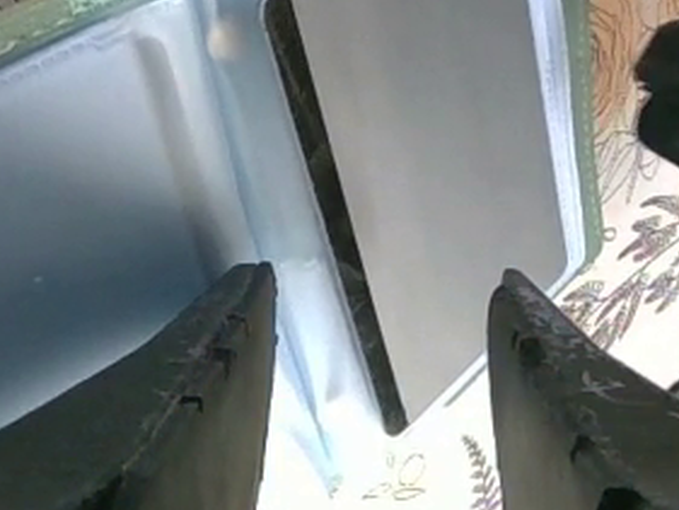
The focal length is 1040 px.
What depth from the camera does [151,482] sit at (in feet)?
0.26

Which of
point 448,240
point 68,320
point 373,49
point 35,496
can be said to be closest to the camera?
point 35,496

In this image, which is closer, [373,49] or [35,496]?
[35,496]

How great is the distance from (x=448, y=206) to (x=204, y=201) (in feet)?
0.17

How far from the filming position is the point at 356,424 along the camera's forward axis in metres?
0.19

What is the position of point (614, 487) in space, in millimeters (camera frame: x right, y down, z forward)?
(19, 16, 73)

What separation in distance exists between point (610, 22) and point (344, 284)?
8.6 centimetres

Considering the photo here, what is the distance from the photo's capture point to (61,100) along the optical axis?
13.1 cm

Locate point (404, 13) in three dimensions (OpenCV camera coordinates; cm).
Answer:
(1.1, -3.9, 16.4)

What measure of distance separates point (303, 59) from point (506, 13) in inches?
1.86

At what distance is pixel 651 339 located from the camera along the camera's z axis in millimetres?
268

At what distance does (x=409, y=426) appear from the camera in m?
0.20

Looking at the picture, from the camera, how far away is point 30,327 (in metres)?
0.14

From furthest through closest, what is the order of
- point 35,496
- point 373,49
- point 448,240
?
1. point 448,240
2. point 373,49
3. point 35,496

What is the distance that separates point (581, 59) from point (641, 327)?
85 millimetres

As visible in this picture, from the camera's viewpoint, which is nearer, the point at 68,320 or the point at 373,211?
the point at 68,320

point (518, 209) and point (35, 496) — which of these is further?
point (518, 209)

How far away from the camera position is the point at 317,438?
186 mm

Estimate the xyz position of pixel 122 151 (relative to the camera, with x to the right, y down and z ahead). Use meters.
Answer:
(-0.029, -0.014, 0.139)

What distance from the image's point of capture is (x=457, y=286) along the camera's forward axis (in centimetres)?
19.3

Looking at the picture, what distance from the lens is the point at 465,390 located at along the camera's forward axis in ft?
0.71

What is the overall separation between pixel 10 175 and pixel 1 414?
0.03m
